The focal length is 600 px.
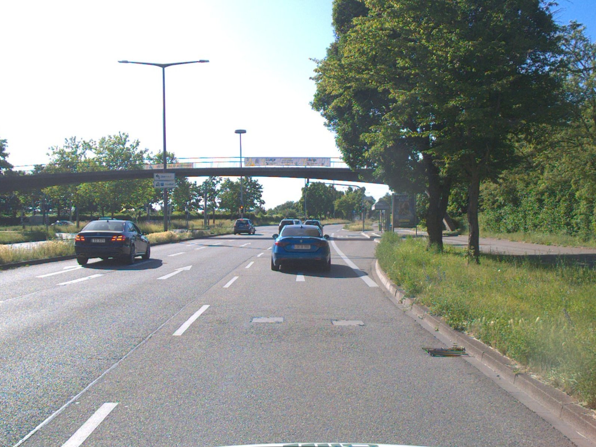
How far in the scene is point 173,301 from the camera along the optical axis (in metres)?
11.8

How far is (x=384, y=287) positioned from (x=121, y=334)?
317 inches

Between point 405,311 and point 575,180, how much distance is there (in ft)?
62.9

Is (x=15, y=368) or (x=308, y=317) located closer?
(x=15, y=368)

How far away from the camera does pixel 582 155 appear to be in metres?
25.1

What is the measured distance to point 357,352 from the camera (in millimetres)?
7460

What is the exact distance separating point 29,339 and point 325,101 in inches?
685

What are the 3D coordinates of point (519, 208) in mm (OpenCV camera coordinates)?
(13120, -841, 35531)

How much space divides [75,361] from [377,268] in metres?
14.9

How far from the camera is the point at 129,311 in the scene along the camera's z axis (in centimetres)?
1044

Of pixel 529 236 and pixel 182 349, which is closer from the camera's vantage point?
pixel 182 349

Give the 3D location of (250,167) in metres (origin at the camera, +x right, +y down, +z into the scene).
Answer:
(-4.39, -4.98, 56.00)

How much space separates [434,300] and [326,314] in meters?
1.85

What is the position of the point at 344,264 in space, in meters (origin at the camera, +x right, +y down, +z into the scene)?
(1.74, 1.45, 22.53)

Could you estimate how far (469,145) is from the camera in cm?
1775

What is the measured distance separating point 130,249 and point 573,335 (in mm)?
15854

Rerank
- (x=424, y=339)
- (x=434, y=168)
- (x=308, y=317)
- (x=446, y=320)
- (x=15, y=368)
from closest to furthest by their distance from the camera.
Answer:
(x=15, y=368) → (x=424, y=339) → (x=446, y=320) → (x=308, y=317) → (x=434, y=168)

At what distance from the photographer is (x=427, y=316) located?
9.84 metres

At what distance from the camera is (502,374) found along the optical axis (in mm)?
6346

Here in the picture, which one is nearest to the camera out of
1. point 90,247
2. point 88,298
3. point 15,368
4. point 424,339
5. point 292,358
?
point 15,368

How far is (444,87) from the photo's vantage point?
59.2 feet

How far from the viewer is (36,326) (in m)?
8.88

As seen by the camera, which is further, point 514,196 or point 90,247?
point 514,196
